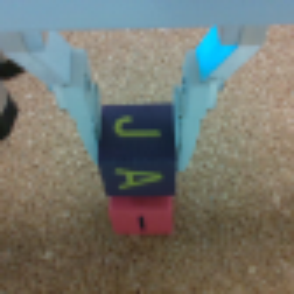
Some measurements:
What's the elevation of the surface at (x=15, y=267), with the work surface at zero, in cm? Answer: about 0.0 cm
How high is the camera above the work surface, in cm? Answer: about 21.2 cm
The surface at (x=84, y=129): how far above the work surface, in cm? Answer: about 8.3 cm
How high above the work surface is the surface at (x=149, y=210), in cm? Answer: about 3.3 cm
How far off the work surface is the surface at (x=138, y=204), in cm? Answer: about 3.5 cm
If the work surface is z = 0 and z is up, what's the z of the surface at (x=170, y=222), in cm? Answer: about 1.9 cm
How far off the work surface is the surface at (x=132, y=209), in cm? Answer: about 3.4 cm
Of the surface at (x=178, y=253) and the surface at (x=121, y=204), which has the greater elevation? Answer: the surface at (x=121, y=204)
